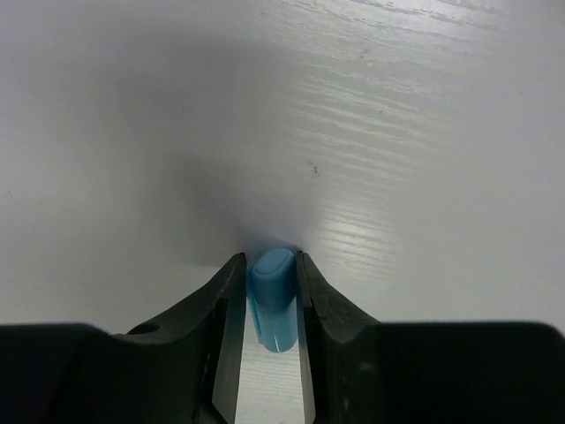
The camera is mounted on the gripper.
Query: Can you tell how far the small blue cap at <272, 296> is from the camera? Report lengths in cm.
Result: 14.0
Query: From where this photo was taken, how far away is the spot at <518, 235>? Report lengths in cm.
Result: 16.0
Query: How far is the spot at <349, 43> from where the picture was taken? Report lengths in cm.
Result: 11.9
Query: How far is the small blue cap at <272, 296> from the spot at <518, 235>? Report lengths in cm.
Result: 11.7
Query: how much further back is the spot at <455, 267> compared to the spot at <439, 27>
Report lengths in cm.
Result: 4.6
